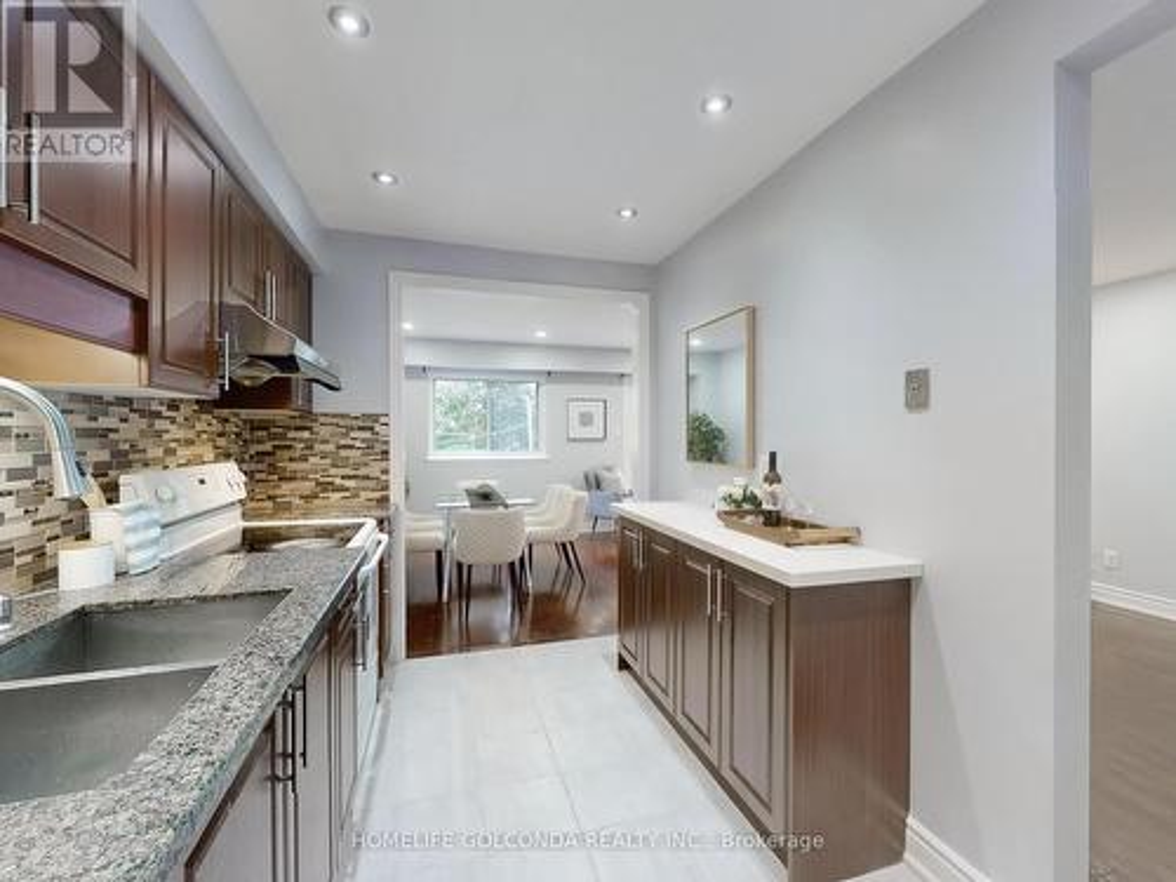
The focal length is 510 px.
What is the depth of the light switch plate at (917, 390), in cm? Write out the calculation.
Edge pixels: (917, 368), (917, 413)
Real span: about 14.0 cm
Span in pixels = 413 - 368 = 45 px
Distance from the camera = focal length * real span / span in pixels = 510 * 14.0 / 45 = 158.7 cm
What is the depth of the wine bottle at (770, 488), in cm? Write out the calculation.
Edge pixels: (772, 451), (772, 526)
Real span: about 30.9 cm
Span in pixels = 526 - 451 = 75 px
Distance from the camera = focal length * real span / span in pixels = 510 * 30.9 / 75 = 210.1 cm
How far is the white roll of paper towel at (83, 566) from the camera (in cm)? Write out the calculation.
Edge pixels: (57, 566), (115, 566)
Real span: about 14.7 cm
Span in pixels = 115 - 57 = 58 px
Distance from the camera = focal length * real span / span in pixels = 510 * 14.7 / 58 = 129.3 cm
